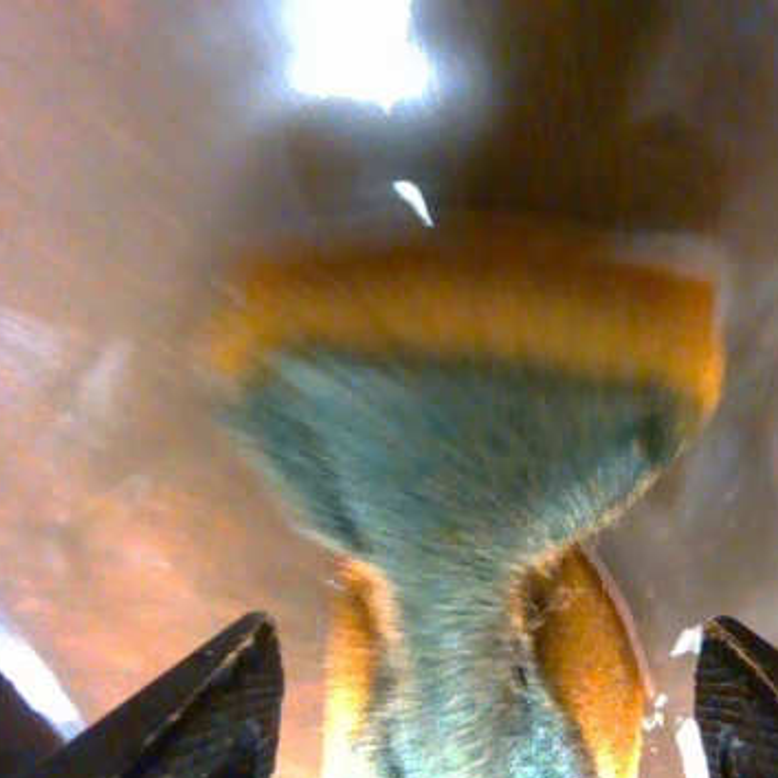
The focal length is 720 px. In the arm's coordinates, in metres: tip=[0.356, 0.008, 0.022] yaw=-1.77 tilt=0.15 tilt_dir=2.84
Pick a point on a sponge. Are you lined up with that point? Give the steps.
Sponge: at (473, 396)
Going straight down, the gripper lands at: (488, 512)
Offset right in the image ≈ -0.002 m
Offset up in the image ≈ 0.034 m
Image right, in the arm's axes = (cos(yaw), sin(yaw)) = (cos(-1.77), sin(-1.77)) = (-0.198, -0.980)
Image up, in the arm's axes = (-sin(yaw), cos(yaw)) = (0.980, -0.198)
Move = offset right · image right + offset up · image up = -0.002 · (-0.198, -0.980) + 0.034 · (0.980, -0.198) = (0.034, -0.005) m
Target = tip + move = (0.356, 0.008) + (0.034, -0.005) = (0.390, 0.003) m
Length of the move = √(0.034² + (-0.005)²) = 0.034 m
Lined up (within 0.02 m)? 0.034 ≥ 0.02, so no
